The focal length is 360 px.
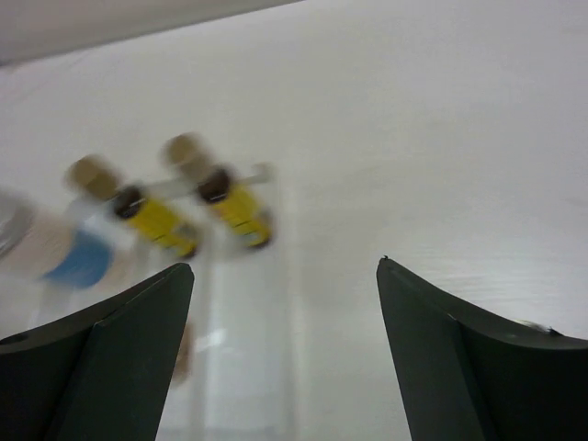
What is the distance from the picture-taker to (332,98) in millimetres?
430

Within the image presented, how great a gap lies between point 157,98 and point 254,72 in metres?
0.148

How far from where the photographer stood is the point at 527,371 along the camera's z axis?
2.08 inches

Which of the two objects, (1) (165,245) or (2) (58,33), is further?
(2) (58,33)

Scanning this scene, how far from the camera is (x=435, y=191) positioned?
0.353m

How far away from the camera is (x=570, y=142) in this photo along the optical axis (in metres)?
0.336

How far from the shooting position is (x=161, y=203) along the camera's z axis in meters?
0.316

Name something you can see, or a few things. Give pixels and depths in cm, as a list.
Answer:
- brown bottles (156, 222): 31.8 cm

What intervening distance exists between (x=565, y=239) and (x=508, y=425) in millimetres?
312

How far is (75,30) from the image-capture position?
2.075ft

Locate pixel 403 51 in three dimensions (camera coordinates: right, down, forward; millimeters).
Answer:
(130, -206, 430)

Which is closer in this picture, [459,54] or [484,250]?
[484,250]

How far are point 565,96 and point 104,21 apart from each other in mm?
683

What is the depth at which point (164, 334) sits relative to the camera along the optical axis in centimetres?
12.0

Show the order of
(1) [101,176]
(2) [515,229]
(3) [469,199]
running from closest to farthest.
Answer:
(1) [101,176] < (2) [515,229] < (3) [469,199]

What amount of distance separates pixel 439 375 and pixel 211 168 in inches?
8.24

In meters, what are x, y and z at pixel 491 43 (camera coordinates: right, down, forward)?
(0.220, -0.203, 0.402)

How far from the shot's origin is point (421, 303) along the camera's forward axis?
0.098 meters
